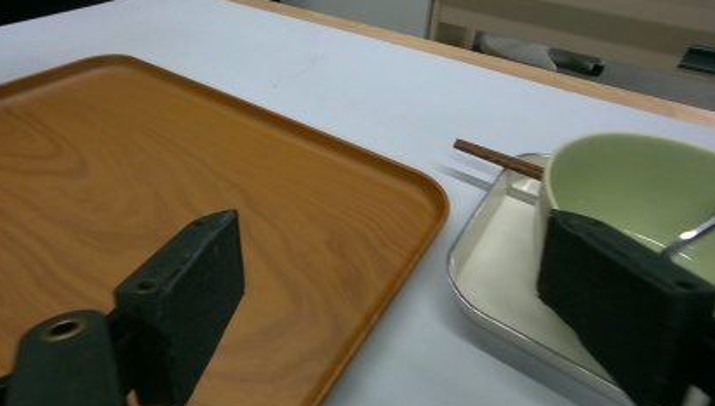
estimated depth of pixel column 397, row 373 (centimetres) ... 16.6
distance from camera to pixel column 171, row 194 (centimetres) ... 24.2
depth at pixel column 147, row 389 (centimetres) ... 6.5
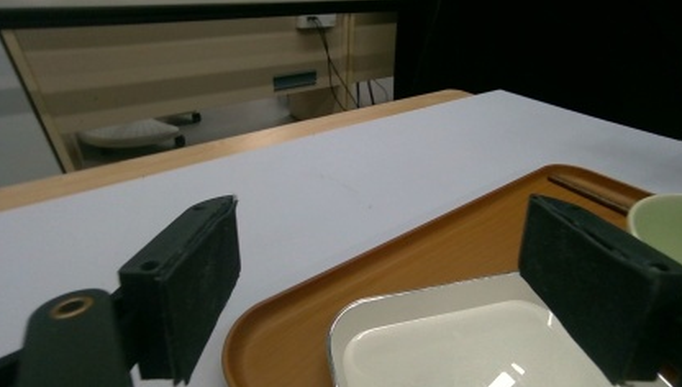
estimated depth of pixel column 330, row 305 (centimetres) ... 22.0
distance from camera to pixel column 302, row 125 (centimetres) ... 52.4
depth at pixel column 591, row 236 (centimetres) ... 7.4
